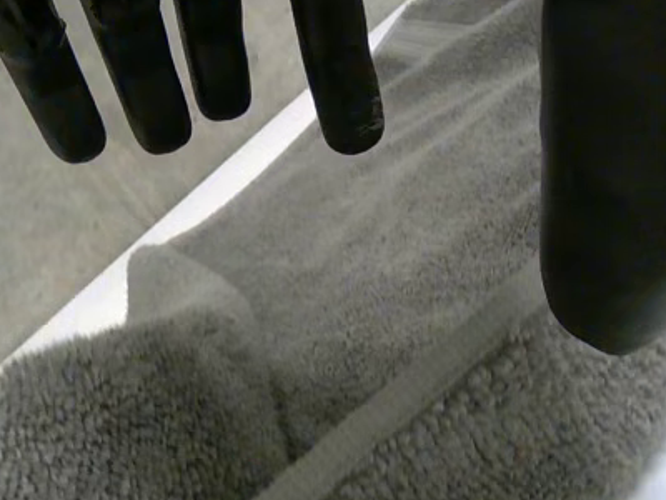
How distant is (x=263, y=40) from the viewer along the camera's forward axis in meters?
0.754

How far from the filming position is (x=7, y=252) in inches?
23.11

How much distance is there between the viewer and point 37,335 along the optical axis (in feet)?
1.932

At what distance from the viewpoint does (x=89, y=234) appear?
24.87 inches

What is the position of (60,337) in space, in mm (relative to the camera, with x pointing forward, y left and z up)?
(547, 231, -74)

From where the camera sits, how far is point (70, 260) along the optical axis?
0.621 meters

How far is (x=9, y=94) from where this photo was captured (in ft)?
1.935

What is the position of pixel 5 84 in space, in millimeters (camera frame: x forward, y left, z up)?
(588, 300, 152)

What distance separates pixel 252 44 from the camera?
0.744 m

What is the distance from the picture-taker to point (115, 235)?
647 mm

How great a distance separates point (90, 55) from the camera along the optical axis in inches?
24.95
